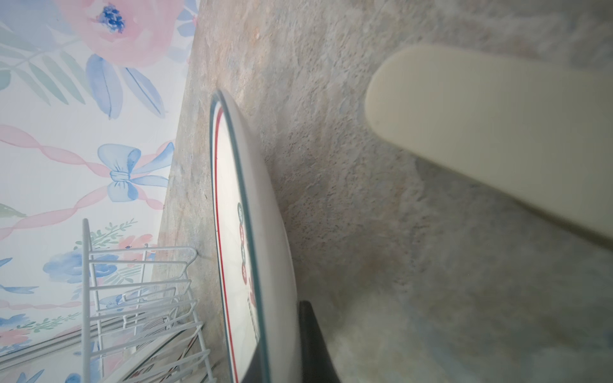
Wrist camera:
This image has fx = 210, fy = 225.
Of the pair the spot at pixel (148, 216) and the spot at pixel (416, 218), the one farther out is the spot at pixel (148, 216).
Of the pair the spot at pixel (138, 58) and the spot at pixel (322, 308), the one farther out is the spot at pixel (138, 58).
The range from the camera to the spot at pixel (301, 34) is thirteen centimetres.
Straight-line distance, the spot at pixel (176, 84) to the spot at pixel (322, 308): thirty-eight centimetres.
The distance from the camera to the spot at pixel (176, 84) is thirty-five centimetres.
